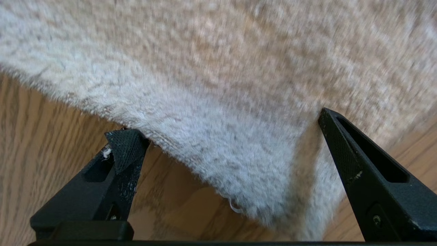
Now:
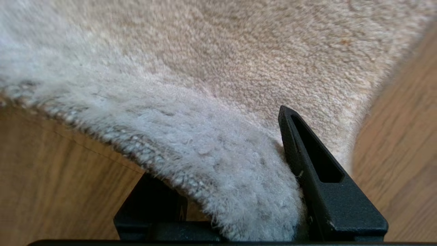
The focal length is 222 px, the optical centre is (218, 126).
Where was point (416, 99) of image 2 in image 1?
out of view
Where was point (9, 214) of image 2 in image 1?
out of view
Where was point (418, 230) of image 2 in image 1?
out of view
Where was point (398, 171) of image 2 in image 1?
out of view
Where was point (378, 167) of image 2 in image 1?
out of view
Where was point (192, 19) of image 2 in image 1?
out of view
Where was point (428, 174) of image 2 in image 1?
out of view
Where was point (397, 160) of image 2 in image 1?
out of view
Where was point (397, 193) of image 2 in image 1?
out of view
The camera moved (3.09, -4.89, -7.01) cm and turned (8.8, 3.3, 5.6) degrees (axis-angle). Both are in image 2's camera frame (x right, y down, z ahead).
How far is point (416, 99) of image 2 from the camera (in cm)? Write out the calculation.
In image 1: out of view, so can't triangulate
Depth ≈ 19.1 cm
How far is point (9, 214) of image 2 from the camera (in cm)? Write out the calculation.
In image 1: out of view, so can't triangulate
Depth ≈ 21.2 cm
